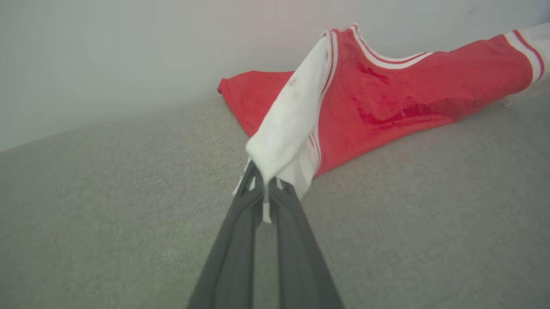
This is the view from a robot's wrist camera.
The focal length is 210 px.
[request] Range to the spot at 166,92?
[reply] Somewhere near 46.2 centimetres.
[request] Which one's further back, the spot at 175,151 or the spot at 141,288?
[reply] The spot at 175,151 is further away.
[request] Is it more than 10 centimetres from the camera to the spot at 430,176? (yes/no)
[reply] yes
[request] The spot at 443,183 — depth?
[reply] It's 19.3 centimetres away.
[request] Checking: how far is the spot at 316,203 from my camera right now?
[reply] 18.3 centimetres from the camera.
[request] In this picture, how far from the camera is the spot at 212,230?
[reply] 16.9 centimetres, roughly.
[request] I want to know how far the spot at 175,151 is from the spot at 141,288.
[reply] Roughly 13.2 centimetres in a straight line.
